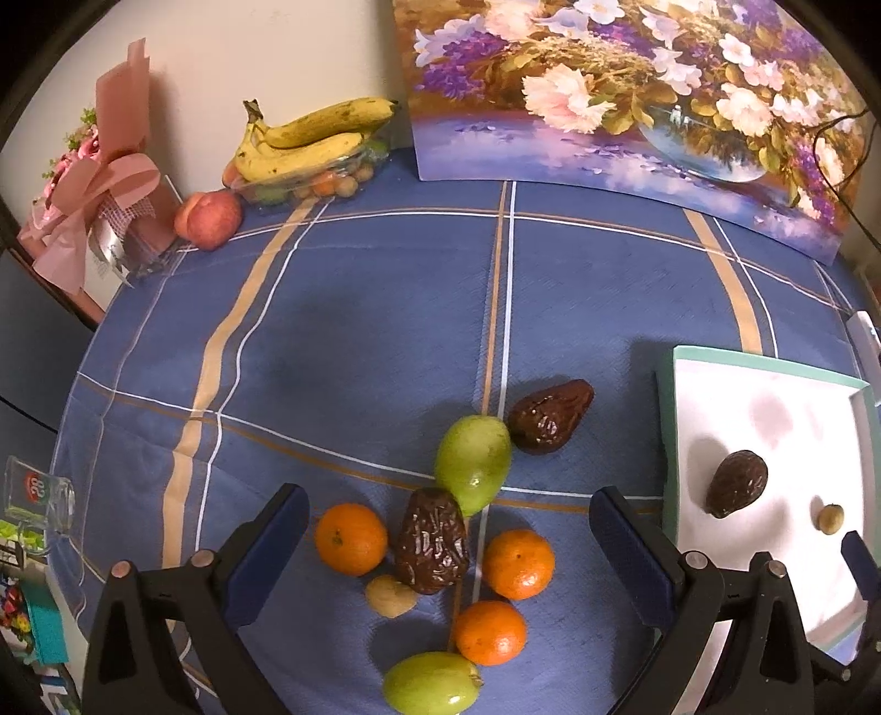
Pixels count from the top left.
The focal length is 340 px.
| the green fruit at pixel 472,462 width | 41 millimetres |
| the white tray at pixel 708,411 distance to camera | 176 millimetres |
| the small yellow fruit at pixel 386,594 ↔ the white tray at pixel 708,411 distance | 225 millimetres |
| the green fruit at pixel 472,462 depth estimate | 156 millimetres |
